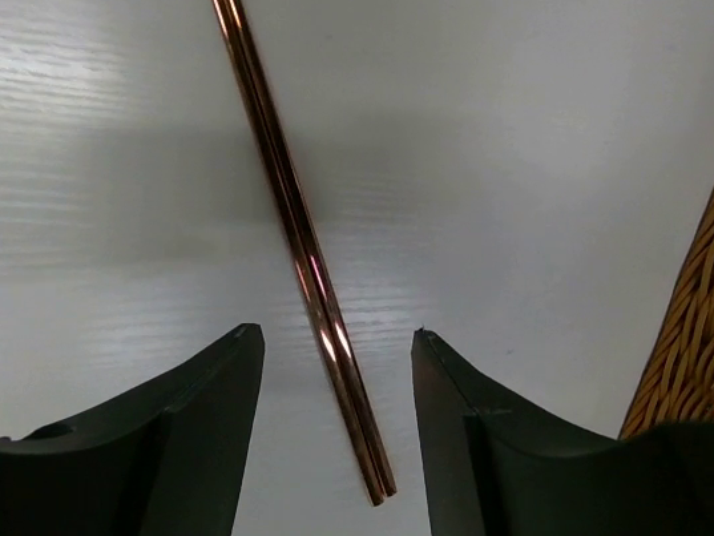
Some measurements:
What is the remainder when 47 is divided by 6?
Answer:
5
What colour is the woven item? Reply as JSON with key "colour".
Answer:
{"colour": "brown"}
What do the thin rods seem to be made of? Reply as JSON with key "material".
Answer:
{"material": "metal"}
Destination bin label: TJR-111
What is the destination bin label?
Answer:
TJR-111
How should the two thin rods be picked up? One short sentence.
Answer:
Close the gripper gently across both rods so they stay together and don't roll.
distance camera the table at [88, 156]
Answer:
Around 149mm.
